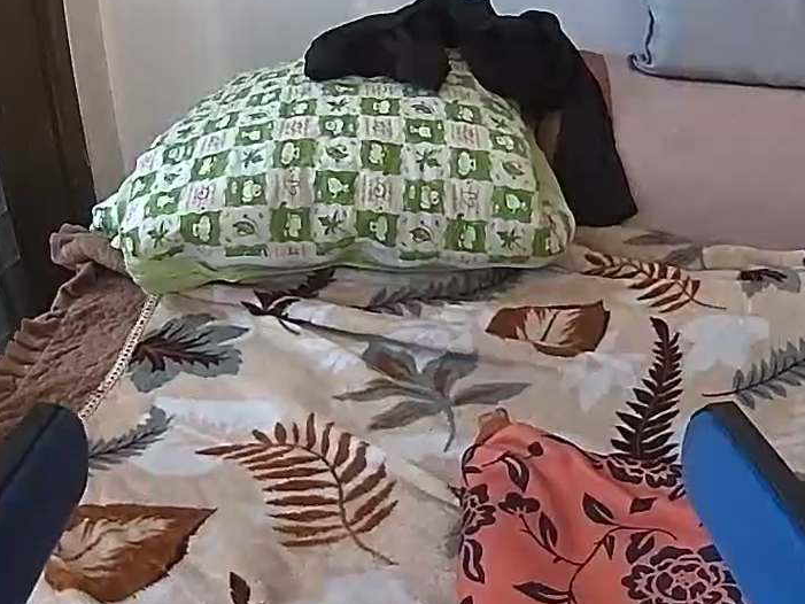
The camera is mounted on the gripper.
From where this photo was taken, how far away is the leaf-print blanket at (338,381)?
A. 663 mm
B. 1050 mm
A.
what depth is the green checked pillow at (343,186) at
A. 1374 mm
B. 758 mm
B.
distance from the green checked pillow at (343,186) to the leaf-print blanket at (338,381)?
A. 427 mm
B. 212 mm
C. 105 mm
B.
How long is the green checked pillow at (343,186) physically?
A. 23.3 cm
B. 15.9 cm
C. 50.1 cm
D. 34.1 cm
C.
